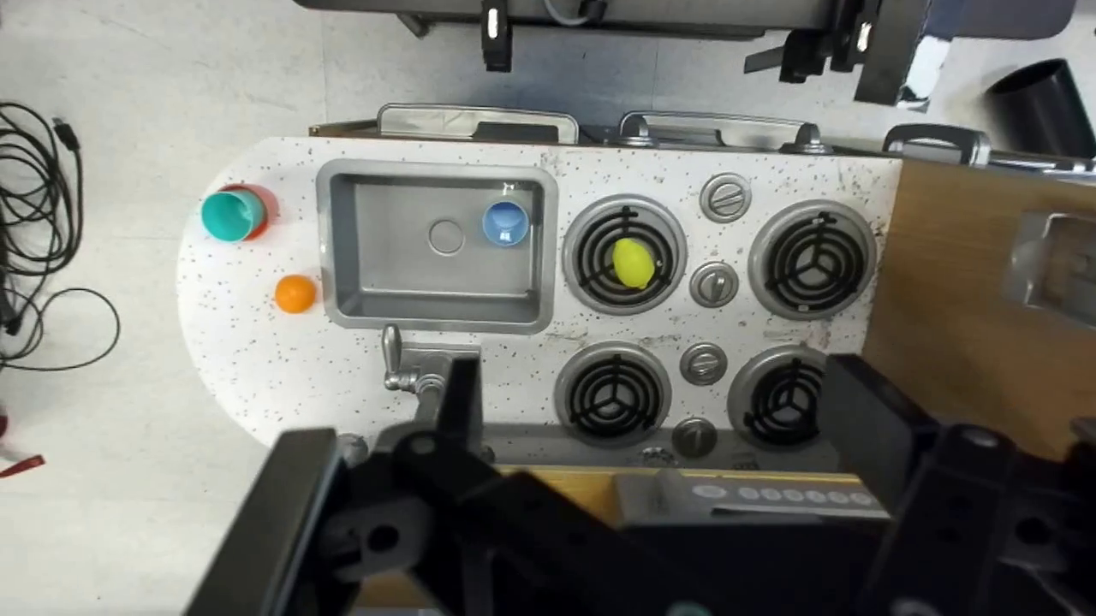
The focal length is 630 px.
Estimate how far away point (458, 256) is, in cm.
73.3
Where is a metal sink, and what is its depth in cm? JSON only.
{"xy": [390, 248], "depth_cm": 72.6}
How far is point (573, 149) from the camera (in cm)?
63.6
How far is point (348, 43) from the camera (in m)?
1.109
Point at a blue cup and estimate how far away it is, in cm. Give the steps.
Pixel: (505, 223)
Edges: (483, 223), (529, 223)
Span in pixels = 529 − 483 = 46 px
Physical span ≈ 4.9 cm
Distance from the camera = focal length × physical span / span in pixels = 630 × 4.9 / 46 = 67.1 cm
